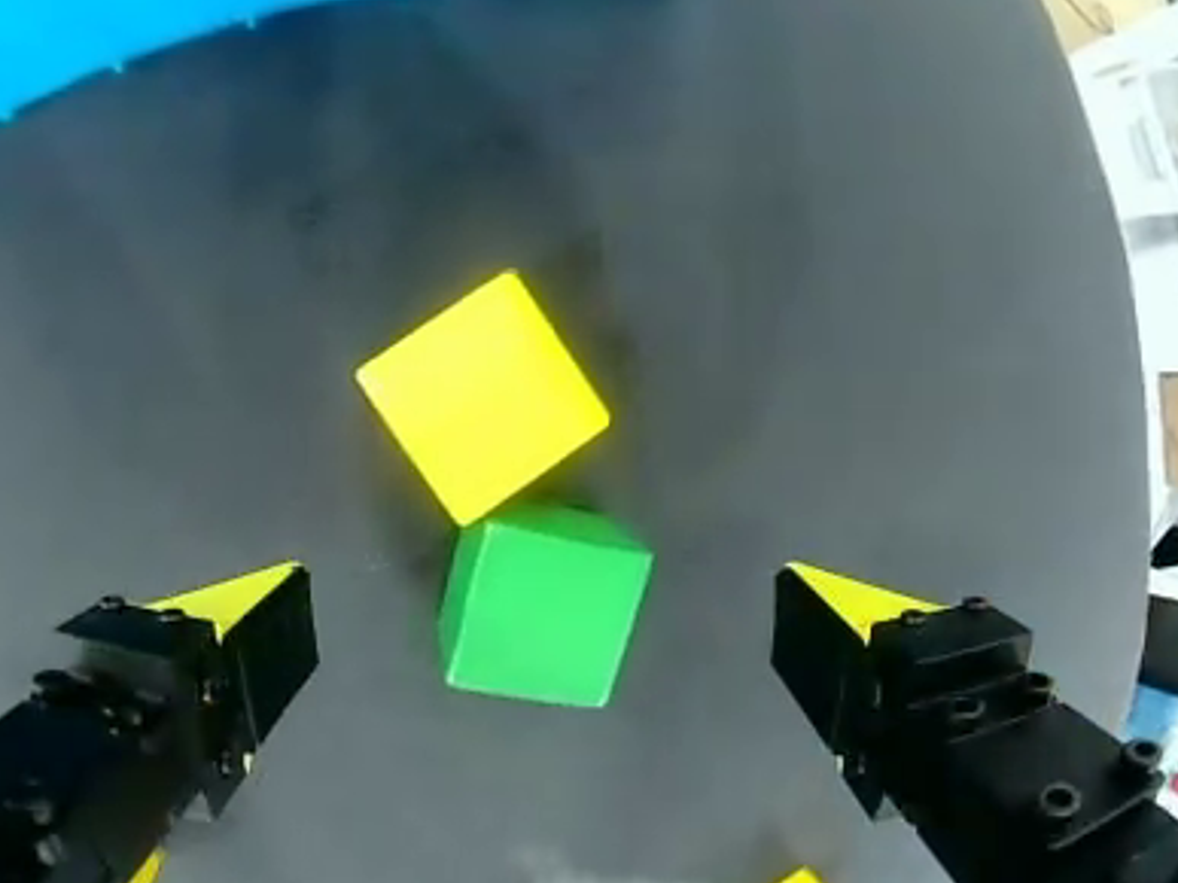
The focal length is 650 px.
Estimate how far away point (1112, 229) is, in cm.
16.0
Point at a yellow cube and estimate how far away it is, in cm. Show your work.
Location: (482, 394)
Opposite edges: (433, 322), (536, 476)
Apparent size = √((536 − 433)² + (476 − 322)²) = 185 px
True size ≈ 2.9 cm
Depth = focal length × true size / apparent size = 650 × 2.9 / 185 = 10.2 cm
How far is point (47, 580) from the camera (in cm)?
10.4
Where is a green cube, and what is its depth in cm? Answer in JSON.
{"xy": [543, 586], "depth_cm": 9.8}
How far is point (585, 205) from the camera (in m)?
0.130
